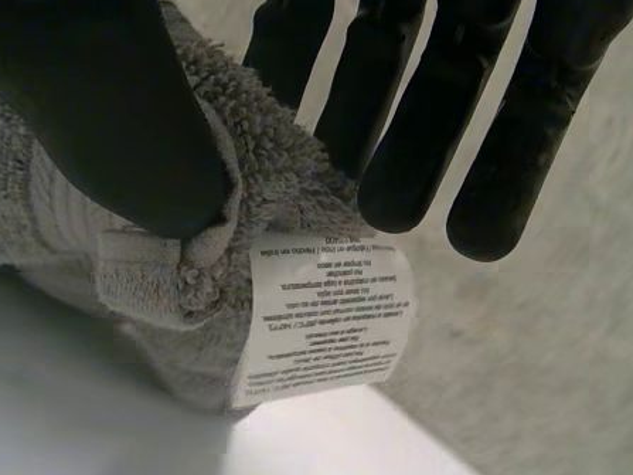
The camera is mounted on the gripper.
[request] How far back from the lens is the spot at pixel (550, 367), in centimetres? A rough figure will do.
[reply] Roughly 58cm.
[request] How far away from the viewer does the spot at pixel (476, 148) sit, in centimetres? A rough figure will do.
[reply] I'd say 57cm.
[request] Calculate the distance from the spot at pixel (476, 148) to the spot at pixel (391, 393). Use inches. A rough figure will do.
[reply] Around 11in.
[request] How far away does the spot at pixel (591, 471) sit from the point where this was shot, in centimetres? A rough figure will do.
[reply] It's roughly 58cm from the lens.
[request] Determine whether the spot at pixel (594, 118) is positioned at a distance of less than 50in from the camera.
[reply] yes
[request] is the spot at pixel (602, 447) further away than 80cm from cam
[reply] no
